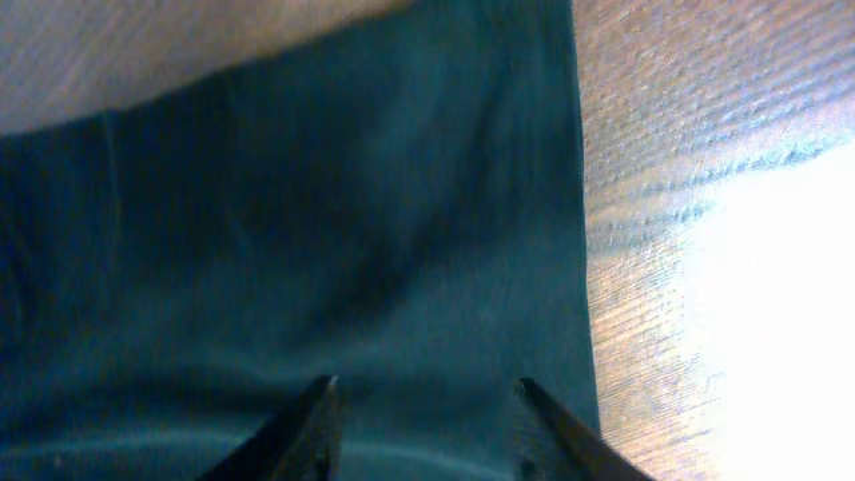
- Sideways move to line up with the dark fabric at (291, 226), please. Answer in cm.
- 5.5 cm to the left
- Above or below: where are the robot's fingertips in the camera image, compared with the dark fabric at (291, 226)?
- below
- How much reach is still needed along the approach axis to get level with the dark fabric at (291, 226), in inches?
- about 3.6 in
